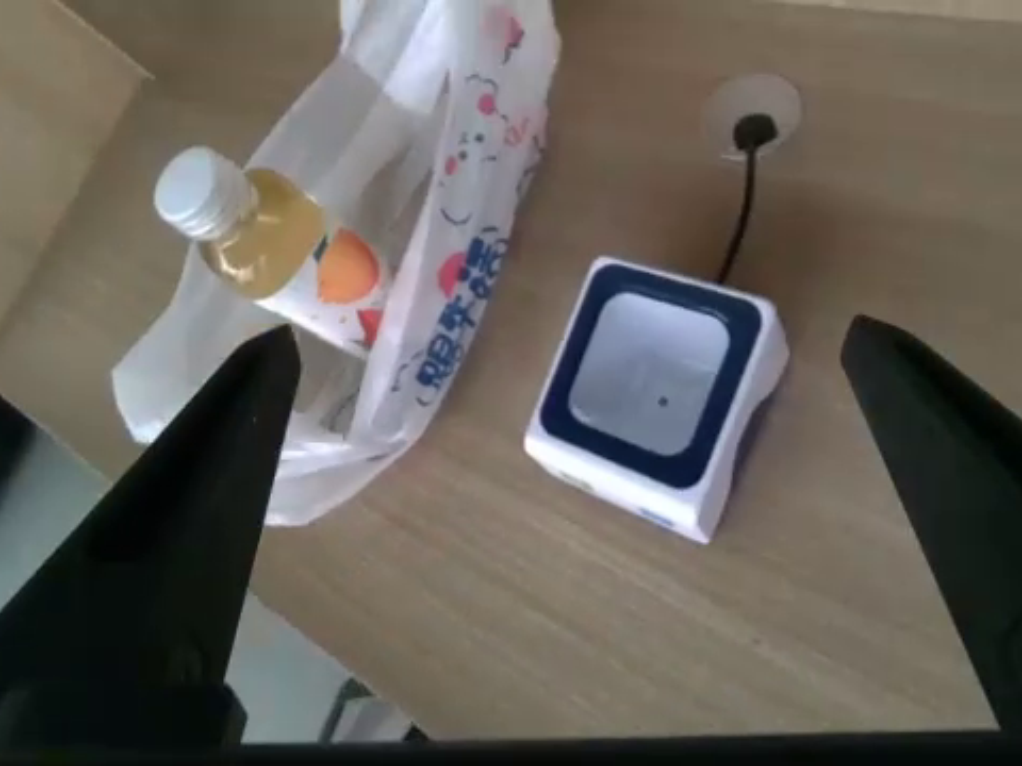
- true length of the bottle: 13.8cm
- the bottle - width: 6.2cm
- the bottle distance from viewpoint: 35.1cm
